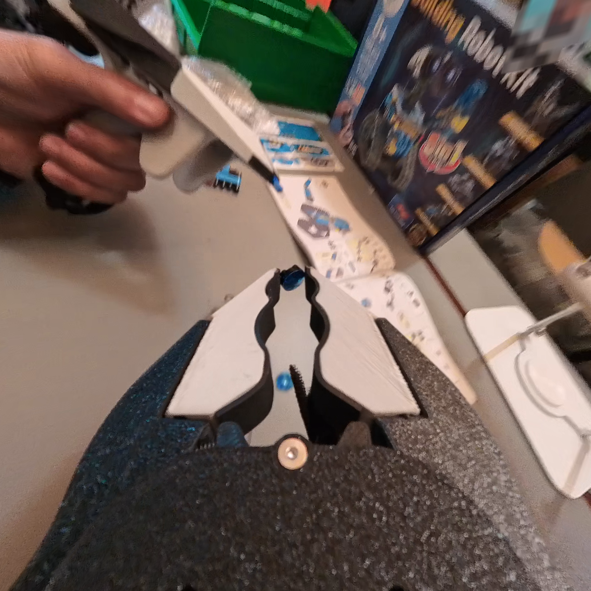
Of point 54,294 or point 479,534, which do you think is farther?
point 54,294

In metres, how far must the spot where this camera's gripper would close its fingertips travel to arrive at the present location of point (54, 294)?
0.185

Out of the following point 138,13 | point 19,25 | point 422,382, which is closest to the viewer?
point 422,382

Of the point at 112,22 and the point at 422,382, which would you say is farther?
the point at 112,22

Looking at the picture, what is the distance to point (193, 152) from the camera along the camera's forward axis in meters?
0.144

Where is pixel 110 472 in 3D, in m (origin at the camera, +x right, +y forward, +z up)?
(-0.039, 0.052, -0.037)

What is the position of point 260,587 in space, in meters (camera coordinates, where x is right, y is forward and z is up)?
(-0.005, 0.036, -0.043)

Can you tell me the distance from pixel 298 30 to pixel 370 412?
749mm

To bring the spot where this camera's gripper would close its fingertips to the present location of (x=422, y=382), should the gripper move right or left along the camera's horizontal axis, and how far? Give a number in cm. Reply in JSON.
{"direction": "right", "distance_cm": 3.7}

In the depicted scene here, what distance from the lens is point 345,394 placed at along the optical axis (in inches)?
2.65

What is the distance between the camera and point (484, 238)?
2056 mm

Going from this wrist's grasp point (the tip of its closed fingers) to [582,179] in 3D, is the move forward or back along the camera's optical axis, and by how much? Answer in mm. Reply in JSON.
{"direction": "forward", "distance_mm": 101}

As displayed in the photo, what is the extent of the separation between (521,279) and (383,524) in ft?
8.516

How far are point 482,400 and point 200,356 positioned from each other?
34.7 centimetres

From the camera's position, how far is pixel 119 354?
184 millimetres

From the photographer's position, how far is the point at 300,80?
1.400 ft

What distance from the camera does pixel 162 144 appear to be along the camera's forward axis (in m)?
0.145

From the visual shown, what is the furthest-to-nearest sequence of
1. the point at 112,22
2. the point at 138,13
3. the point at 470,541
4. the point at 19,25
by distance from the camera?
the point at 19,25 > the point at 138,13 > the point at 112,22 > the point at 470,541

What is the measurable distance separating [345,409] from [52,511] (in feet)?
0.615

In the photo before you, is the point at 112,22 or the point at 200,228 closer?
the point at 112,22

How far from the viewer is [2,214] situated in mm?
200

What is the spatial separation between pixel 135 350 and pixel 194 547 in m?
0.183

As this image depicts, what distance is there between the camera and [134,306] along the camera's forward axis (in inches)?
8.02

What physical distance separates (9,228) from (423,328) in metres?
0.410

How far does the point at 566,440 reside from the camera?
30.6 centimetres

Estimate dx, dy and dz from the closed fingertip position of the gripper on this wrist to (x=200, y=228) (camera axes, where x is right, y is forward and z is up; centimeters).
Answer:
(-10.1, 11.3, 5.6)

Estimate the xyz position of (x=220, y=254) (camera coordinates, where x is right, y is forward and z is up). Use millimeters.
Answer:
(-78, 258, 43)
